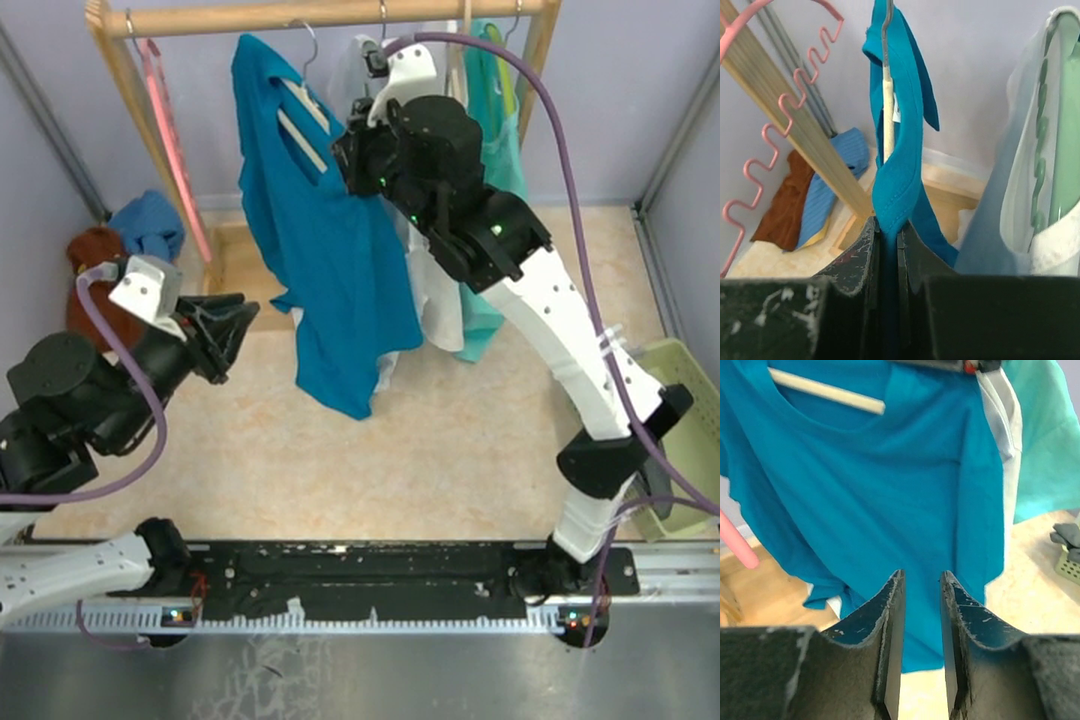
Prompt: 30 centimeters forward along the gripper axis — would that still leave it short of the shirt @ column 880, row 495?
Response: No.

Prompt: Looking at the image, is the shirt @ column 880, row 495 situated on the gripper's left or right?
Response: Left.

